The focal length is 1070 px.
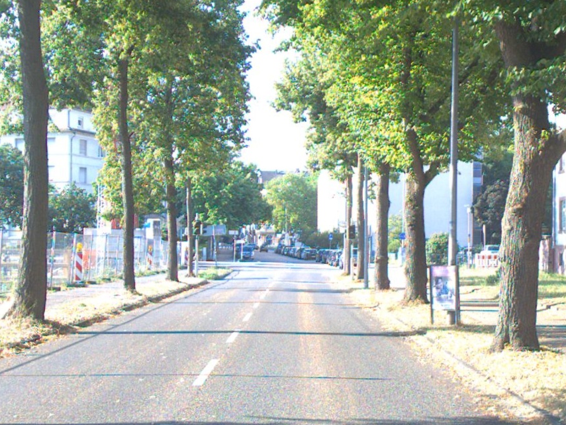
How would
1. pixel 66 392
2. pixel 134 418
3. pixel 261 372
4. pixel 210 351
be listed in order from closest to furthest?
pixel 134 418 → pixel 66 392 → pixel 261 372 → pixel 210 351

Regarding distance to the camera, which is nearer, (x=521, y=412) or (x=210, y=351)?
(x=521, y=412)

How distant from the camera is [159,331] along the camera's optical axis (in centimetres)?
2299

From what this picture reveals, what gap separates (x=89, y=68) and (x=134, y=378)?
775 inches

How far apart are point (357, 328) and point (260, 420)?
1337 centimetres

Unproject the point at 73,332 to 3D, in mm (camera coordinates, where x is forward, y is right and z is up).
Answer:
(22164, -4309, -2355)

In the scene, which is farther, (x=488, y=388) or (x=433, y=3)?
(x=433, y=3)

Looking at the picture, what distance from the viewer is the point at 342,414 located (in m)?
10.5

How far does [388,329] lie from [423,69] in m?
8.90

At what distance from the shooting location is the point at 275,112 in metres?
53.9

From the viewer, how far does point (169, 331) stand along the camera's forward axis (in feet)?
74.7

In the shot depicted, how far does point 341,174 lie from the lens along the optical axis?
62.4 metres

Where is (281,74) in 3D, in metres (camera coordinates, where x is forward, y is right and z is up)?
(53.03, -0.03, 6.47)

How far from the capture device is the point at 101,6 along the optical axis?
2436cm

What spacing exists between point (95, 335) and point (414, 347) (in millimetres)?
6860

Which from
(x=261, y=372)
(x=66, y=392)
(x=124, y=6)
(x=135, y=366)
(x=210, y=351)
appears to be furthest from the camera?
(x=124, y=6)

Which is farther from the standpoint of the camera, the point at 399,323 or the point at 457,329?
the point at 399,323

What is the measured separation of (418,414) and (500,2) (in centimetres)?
657

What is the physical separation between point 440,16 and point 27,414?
9.69 meters

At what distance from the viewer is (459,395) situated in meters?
12.0

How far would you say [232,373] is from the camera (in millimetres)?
14220

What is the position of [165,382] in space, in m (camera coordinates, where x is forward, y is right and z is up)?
(13.30, -1.45, -2.01)

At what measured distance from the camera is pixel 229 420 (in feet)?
33.0
